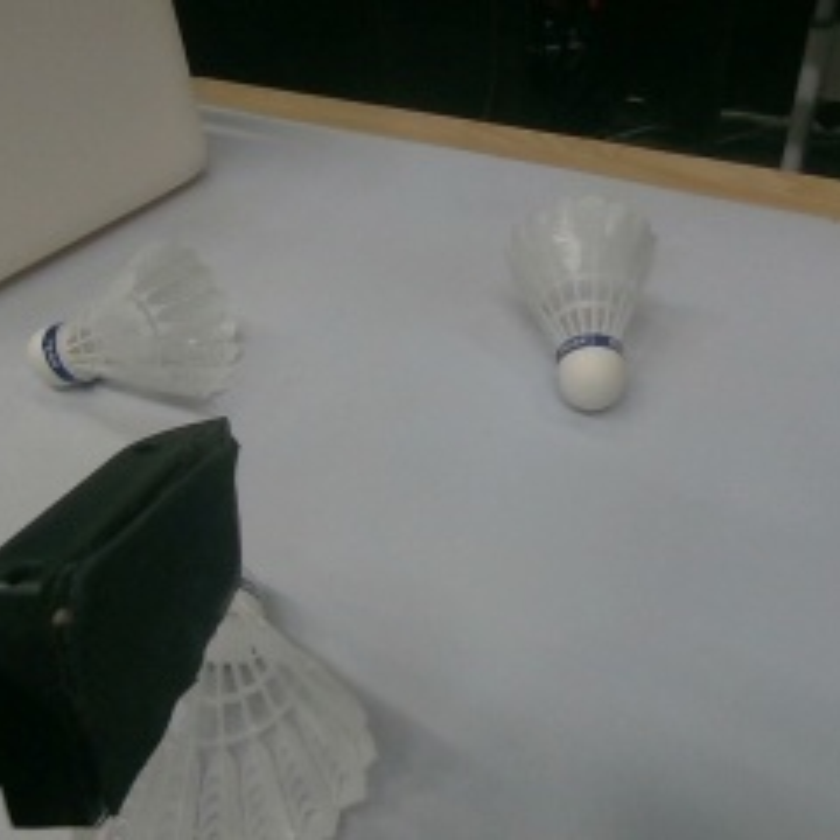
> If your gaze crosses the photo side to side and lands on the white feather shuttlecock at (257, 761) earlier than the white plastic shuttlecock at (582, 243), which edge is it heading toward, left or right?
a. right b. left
a
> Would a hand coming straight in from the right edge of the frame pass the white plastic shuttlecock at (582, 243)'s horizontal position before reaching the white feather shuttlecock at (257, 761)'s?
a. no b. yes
b
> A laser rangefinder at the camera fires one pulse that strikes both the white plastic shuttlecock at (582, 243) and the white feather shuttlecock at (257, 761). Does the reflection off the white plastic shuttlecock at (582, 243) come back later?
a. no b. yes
b
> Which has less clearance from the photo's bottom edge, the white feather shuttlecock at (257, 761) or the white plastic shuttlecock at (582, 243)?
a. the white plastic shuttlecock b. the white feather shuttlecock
b
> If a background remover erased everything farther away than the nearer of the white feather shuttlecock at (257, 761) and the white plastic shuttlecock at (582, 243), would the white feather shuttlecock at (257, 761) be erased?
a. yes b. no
b
